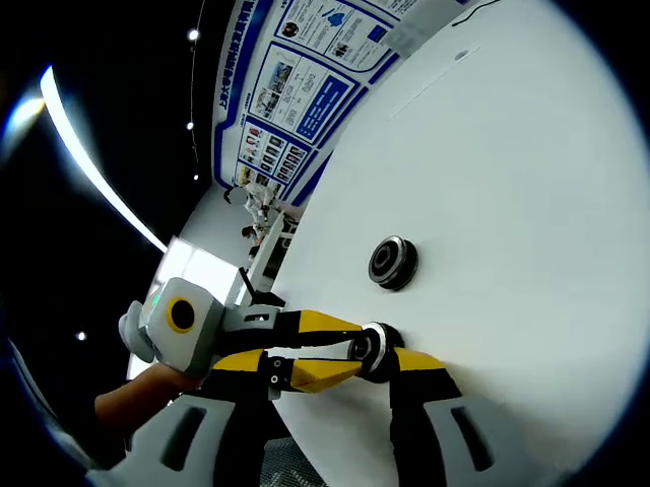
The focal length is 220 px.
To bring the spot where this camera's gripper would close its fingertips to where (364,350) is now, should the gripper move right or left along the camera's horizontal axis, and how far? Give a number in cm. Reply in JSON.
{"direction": "right", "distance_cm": 2.0}

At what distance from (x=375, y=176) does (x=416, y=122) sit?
4.56 inches

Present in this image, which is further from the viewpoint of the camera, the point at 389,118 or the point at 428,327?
the point at 389,118

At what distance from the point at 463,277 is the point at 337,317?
5.84 inches

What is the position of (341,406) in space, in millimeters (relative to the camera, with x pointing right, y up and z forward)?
(11, -130, 146)

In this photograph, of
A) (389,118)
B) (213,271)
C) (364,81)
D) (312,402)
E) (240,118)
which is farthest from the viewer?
(213,271)

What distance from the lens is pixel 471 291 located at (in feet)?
0.34

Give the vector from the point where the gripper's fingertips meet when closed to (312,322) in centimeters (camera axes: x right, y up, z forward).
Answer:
(-1.6, 1.0, 2.5)

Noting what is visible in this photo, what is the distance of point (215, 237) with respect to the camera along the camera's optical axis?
3.77 m

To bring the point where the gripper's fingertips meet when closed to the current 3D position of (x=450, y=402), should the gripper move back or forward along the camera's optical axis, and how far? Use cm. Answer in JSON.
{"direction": "back", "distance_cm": 7.2}

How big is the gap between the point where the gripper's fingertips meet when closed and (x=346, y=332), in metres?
0.02

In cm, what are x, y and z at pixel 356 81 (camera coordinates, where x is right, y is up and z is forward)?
(27.8, 169.1, 163.7)

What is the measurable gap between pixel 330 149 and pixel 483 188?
2803 millimetres

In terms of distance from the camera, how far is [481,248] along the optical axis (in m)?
0.11

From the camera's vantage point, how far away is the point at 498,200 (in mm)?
106

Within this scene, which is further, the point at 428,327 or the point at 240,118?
the point at 240,118

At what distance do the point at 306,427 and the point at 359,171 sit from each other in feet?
1.42

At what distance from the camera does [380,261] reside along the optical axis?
17.1 centimetres

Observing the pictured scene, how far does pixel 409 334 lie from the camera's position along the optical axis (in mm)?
131

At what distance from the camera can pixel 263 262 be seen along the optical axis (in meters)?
2.01

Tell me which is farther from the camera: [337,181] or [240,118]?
[240,118]

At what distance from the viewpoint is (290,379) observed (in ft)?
0.40

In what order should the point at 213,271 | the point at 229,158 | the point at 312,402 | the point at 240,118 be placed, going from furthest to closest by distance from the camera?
the point at 213,271
the point at 229,158
the point at 240,118
the point at 312,402

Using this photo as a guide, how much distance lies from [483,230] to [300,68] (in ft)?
7.93

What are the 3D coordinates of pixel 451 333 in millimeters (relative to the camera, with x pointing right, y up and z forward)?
(71, -47, 103)

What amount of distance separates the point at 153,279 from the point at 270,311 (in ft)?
14.49

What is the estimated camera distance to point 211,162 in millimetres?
3393
